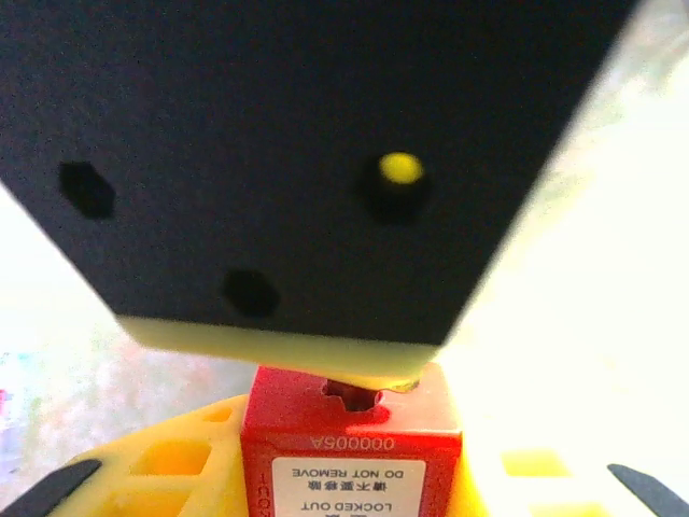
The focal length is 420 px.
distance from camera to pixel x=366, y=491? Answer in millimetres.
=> 73 millimetres
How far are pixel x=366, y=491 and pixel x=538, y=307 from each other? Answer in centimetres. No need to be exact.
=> 20 centimetres
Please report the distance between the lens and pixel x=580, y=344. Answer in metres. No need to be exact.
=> 0.23 metres
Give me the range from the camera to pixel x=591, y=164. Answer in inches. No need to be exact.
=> 10 inches
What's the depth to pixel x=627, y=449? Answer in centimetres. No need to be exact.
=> 21 centimetres
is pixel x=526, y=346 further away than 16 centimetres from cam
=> Yes
